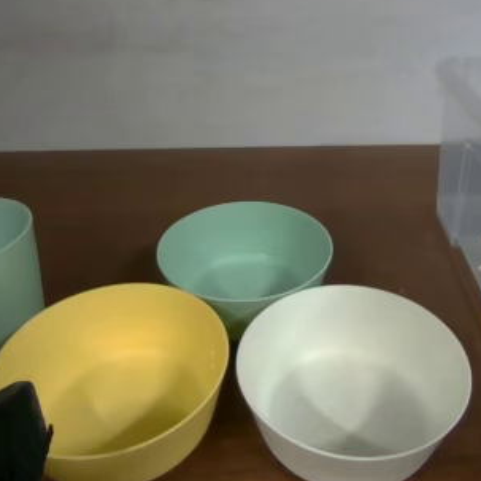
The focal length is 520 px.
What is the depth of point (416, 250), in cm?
44.0
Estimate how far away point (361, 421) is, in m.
0.291
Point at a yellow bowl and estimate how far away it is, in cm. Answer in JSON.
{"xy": [121, 351], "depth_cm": 32.2}
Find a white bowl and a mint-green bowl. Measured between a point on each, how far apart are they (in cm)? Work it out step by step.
White bowl: at (353, 369), depth ~ 31.8 cm
Mint-green bowl: at (248, 250), depth ~ 41.6 cm
Offset in the image plane ~ 10.1 cm
Depth offset = 41.6 - 31.8 = 9.8 cm
Distance = sqrt(offset in the image plane**2 + depth offset**2) = sqrt(10.1**2 + 9.8**2) = 14.1 cm
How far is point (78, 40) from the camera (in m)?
0.551
